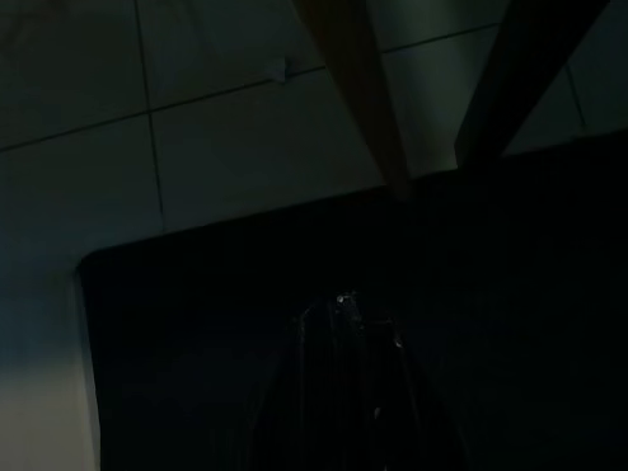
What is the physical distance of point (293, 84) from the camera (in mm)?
727

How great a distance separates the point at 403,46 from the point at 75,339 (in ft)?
2.04

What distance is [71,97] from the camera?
0.81 meters

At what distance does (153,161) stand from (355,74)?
0.45 metres

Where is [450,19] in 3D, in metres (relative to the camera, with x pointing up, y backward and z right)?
(0.292, -0.708, 0.184)

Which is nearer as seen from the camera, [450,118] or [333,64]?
[333,64]

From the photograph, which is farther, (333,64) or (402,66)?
(402,66)

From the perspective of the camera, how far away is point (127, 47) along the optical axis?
0.80 meters

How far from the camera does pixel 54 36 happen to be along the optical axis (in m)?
0.82

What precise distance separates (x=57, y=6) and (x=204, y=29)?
0.27 meters

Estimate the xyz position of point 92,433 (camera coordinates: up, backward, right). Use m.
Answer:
(-0.277, -0.701, -0.310)

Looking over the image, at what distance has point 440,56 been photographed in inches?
27.52

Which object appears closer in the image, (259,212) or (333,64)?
(333,64)

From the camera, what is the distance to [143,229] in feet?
2.44

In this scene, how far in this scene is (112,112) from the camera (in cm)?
78.7

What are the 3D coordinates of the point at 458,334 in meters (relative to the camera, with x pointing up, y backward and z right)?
(-0.123, -0.646, 0.178)

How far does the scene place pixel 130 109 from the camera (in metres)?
0.78

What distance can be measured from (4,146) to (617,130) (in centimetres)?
89.4

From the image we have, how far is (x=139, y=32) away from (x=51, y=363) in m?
0.52

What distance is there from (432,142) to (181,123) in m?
0.36

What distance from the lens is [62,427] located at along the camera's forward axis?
71.1 cm
